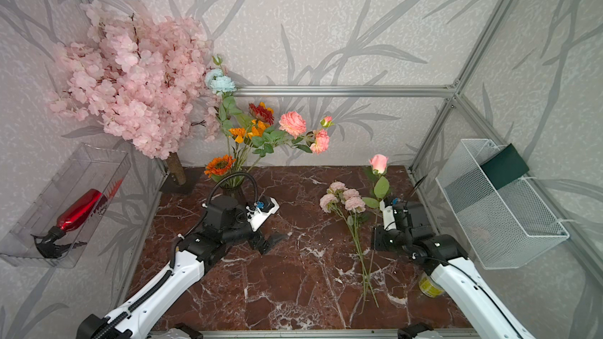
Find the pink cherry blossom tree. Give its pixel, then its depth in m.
(160, 100), 0.807 m
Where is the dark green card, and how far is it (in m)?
(506, 166), 0.733 m
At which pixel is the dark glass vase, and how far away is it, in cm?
(229, 196), 63.7 cm
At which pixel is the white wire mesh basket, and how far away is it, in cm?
(514, 228), 61.3 cm
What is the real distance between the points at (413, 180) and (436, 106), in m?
0.34
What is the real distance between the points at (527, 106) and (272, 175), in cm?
87.5
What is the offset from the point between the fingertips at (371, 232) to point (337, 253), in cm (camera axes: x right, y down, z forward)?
-6.8, 10.1, 15.7
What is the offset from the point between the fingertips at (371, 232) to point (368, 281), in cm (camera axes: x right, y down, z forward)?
2.0, 17.8, 8.6
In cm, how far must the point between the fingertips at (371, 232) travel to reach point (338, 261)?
19.9
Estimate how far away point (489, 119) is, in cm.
84.6
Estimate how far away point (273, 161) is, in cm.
124.7
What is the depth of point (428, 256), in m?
0.52
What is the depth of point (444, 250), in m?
0.52
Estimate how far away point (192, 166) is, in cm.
124.5
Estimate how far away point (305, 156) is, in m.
1.24
